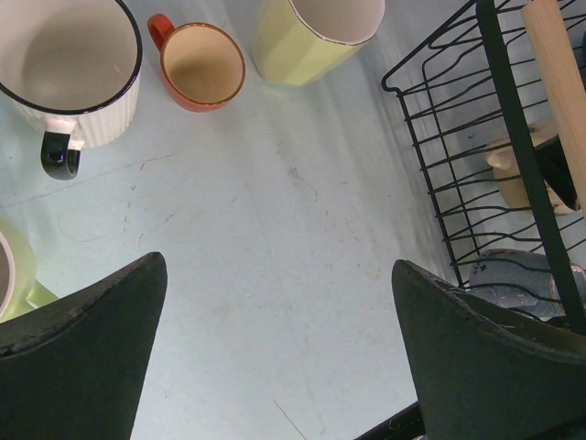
Q1. If this camera image were flipped horizontally once, which side of the pale yellow cup seen at column 312, row 31 would the white black-rimmed cup seen at column 57, row 48 be on: left or right?
A1. right

Q2. If a text caption were centered exactly between the small orange-red cup seen at column 202, row 59 and the white black-rimmed cup seen at column 57, row 48, on which side of the caption would the white black-rimmed cup seen at column 57, row 48 be: left or right?
A2. left

Q3. If the gripper moved a little to the right in this view, would it get closer to the small orange-red cup seen at column 202, row 59?
A3. no

